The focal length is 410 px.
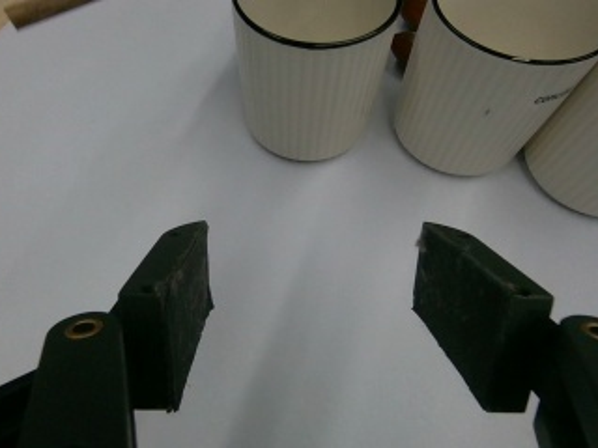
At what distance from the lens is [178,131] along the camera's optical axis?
0.284 m

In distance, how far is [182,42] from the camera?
0.326m

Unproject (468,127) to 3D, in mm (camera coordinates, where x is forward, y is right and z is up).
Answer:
(230, 94, 54)

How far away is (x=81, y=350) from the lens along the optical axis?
6.1 cm

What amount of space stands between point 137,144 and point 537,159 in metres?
0.263

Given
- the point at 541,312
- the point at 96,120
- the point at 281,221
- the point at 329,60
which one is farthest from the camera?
the point at 96,120

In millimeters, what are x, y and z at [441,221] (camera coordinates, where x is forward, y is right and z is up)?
(258, 89, 2)

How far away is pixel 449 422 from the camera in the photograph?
0.205m

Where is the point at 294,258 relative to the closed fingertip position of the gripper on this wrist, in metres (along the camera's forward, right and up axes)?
(0.128, -0.007, -0.013)

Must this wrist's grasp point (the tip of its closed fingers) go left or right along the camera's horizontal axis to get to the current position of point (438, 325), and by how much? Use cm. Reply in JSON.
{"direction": "right", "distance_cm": 2.8}

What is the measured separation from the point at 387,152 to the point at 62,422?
10.20 inches

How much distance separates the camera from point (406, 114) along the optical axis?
26.0 cm

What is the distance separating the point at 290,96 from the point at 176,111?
11.3 centimetres

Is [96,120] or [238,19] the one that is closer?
[238,19]

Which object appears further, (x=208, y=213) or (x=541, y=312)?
(x=208, y=213)

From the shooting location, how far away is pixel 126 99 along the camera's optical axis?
296 mm

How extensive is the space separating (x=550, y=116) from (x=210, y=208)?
0.696 feet

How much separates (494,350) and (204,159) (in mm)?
231

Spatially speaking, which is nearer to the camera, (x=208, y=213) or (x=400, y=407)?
(x=400, y=407)

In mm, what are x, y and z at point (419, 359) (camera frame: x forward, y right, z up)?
(219, 64, -72)

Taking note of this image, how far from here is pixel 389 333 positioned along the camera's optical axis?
0.225m

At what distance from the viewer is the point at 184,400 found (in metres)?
0.204

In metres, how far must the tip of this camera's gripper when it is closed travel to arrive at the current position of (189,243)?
0.038

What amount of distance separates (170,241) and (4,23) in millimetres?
414

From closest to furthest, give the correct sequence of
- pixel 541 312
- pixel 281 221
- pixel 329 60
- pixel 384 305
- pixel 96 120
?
pixel 541 312 < pixel 329 60 < pixel 384 305 < pixel 281 221 < pixel 96 120

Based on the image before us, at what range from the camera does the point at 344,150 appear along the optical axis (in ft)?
0.886

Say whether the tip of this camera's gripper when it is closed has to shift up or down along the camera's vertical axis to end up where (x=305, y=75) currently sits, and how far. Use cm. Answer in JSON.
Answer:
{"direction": "up", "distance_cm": 8.2}
